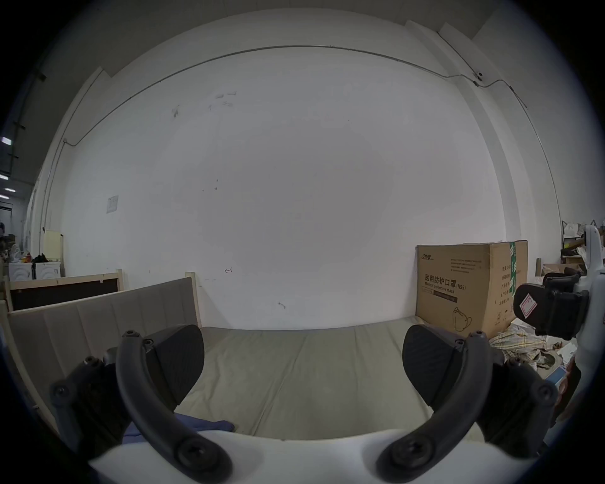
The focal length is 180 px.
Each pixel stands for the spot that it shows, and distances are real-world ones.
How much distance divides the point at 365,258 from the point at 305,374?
754 mm

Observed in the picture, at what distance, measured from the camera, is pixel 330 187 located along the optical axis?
3.576ft

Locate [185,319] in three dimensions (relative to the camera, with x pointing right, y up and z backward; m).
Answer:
(-0.698, -0.456, -0.853)

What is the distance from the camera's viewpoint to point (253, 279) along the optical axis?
106.2 cm

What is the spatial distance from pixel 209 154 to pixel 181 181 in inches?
11.04

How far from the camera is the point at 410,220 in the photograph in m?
1.085

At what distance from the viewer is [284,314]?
1.053m

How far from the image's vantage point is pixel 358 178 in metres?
1.093

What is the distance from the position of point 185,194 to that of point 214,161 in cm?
31.5

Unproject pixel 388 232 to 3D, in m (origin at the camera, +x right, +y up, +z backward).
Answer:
(0.555, 0.066, -1.082)

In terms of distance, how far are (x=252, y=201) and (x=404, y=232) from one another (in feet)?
3.349

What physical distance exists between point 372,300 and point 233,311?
0.898m

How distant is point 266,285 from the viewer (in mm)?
1061

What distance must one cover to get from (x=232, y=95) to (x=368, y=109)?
44.79 inches

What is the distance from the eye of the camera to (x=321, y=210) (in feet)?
3.556

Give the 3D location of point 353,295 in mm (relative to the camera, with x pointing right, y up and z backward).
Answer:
(317, -327, -1064)

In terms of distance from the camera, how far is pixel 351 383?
50.8 centimetres

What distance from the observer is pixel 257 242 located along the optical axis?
3.514ft
